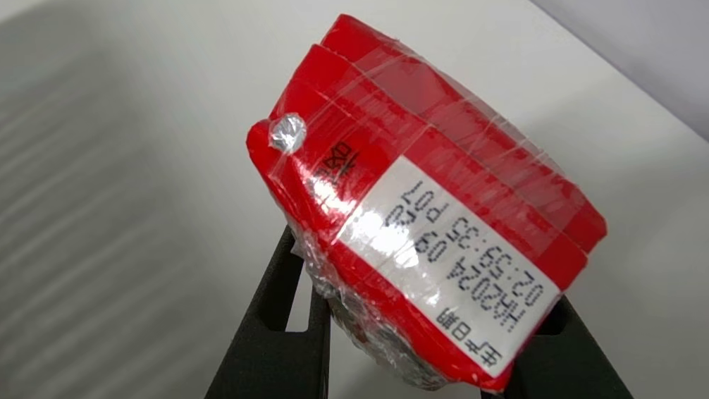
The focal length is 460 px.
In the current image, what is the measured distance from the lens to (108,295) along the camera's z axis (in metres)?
0.16

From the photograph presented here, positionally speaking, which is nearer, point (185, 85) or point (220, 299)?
point (220, 299)

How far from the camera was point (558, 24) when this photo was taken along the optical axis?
19.6 centimetres

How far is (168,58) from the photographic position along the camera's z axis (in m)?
0.21

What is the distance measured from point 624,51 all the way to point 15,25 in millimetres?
296

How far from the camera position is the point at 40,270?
16.4 cm

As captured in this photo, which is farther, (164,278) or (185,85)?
(185,85)

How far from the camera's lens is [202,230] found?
0.17 m

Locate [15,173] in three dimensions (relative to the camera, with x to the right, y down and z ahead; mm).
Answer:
(-142, -11, 189)

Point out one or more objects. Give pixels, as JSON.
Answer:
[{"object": "carton", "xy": [422, 192]}]

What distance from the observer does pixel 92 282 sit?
0.524 ft

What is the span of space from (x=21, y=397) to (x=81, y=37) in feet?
0.57

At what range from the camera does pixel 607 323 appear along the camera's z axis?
132mm

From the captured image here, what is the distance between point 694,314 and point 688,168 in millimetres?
52

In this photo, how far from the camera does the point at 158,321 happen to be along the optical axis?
0.489 feet

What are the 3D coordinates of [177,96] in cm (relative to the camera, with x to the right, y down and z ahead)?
(-7.8, -4.5, 20.1)

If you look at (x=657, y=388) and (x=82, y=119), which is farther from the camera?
(x=82, y=119)

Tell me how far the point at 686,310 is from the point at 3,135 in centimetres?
27.0
